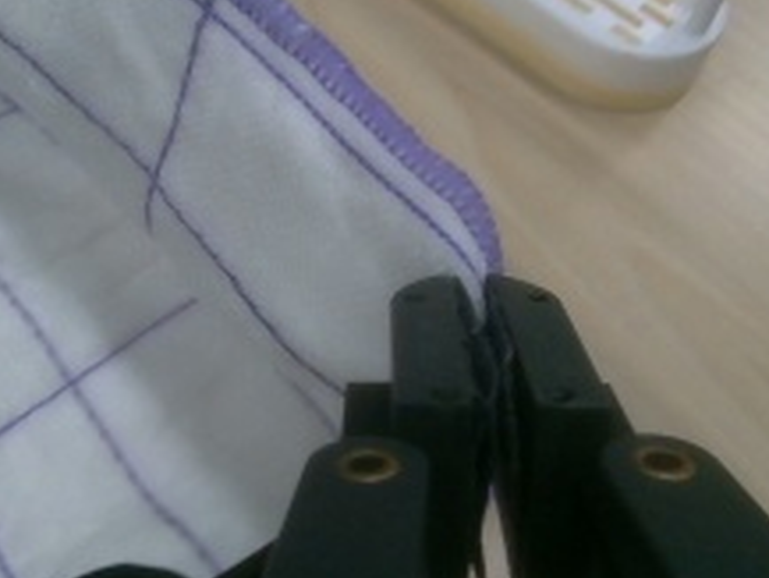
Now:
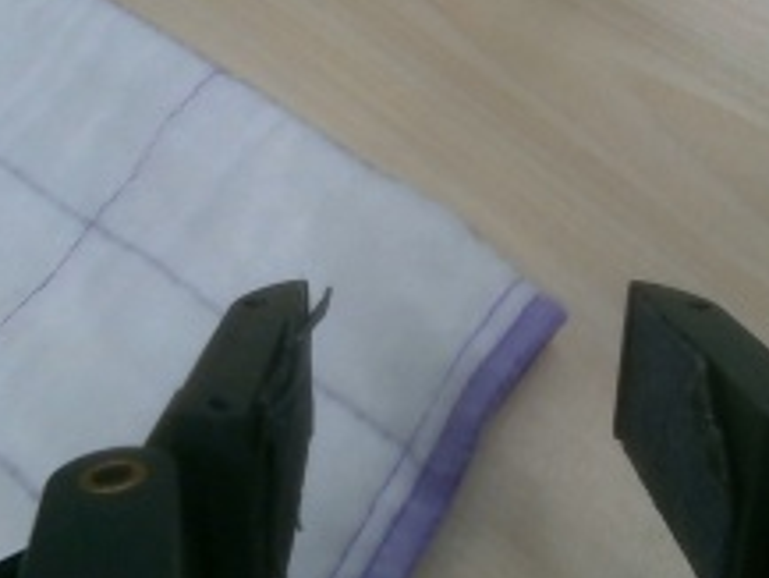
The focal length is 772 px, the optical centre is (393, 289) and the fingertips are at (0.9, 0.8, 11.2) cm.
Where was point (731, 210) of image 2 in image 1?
[690, 368]
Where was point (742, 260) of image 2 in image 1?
[691, 409]
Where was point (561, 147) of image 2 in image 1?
[567, 295]
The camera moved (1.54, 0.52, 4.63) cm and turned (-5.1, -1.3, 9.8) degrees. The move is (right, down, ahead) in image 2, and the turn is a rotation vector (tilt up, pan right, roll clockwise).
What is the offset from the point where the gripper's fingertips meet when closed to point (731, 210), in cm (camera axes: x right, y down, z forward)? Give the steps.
Match in image 1: (690, 368)
Lens distortion: small
Without the rotation = (690, 368) rotated by (5.1, 1.3, -9.8) degrees = (713, 246)
Shift in y = 246 - 210 = 36 px
Pixels from centre = 246 - 289 = -43 px
Depth = (focal length * move down - pixels from centre * move ahead) / shift = (772 * 0.52 - (-43) * 4.63) / 36 = (401.44 - (-199.09)) / 36 = 600.53 / 36 = 16.7 cm
Right of the camera = (x - centre x) * depth / focal length = (731 - 393) * 16.7 / 772 = 7.3 cm
Down from the camera = (y - centre y) * depth / focal length = (210 - 289) * 16.7 / 772 = -1.7 cm
From the fingertips = (right, down, depth) - fingertips = (7.3, -1.7, 16.7) - (0.9, 0.8, 11.2) = (6.4, -2.5, 5.5) cm
Between the fingers? no
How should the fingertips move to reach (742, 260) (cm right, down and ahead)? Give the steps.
Match in image 1: (691, 409)
Lens distortion: small
Without the rotation = (691, 409) rotated by (5.1, 1.3, -9.8) degrees = (719, 287)
Shift in y = 287 - 260 = 27 px
Pixels from centre = 287 - 289 = -2 px
Depth = (focal length * move down - pixels from centre * move ahead) / shift = (772 * 0.52 - (-2) * 4.63) / 27 = (401.44 - (-9.26)) / 27 = 410.7 / 27 = 15.2 cm
Right of the camera = (x - centre x) * depth / focal length = (742 - 393) * 15.2 / 772 = 6.9 cm
Down from the camera = (y - centre y) * depth / focal length = (260 - 289) * 15.2 / 772 = -0.6 cm
From the fingertips = (right, down, depth) - fingertips = (6.9, -0.6, 15.2) - (0.9, 0.8, 11.2) = (6.0, -1.4, 4.0) cm
Between the fingers? no
